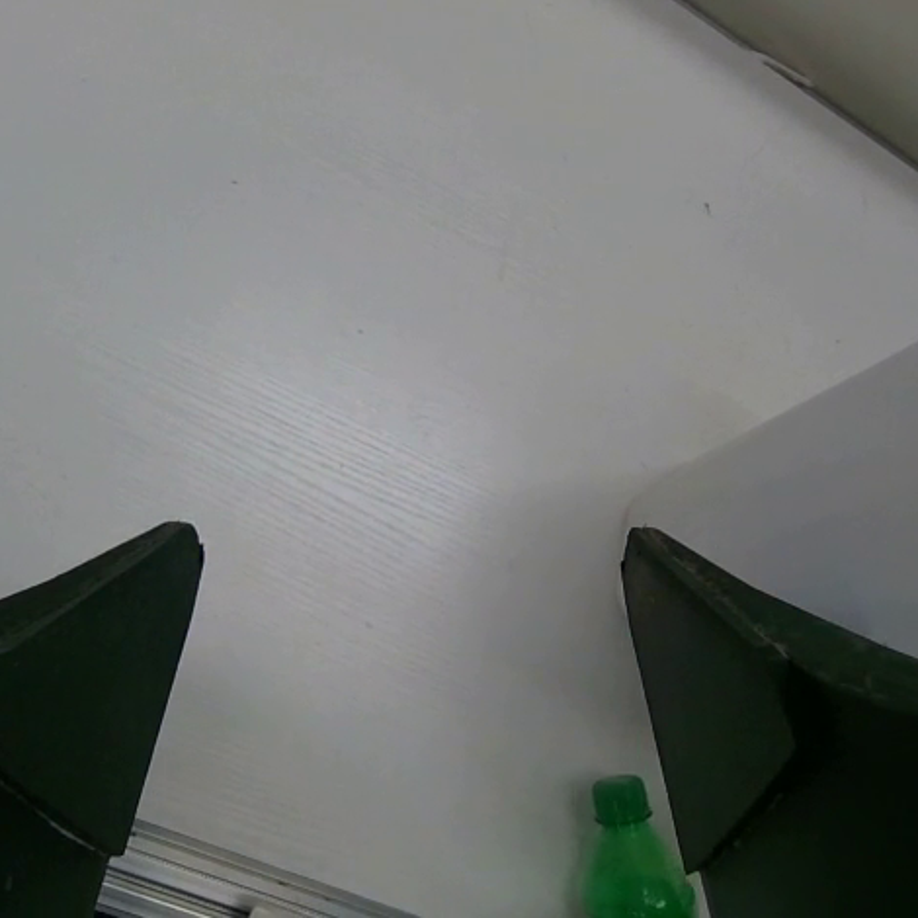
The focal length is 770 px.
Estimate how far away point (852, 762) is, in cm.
6.6
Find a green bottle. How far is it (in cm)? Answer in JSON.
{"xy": [633, 879], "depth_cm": 40.3}
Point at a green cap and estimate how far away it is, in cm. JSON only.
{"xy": [620, 799], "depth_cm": 43.2}
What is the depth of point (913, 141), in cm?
68.1
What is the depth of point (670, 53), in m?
0.610
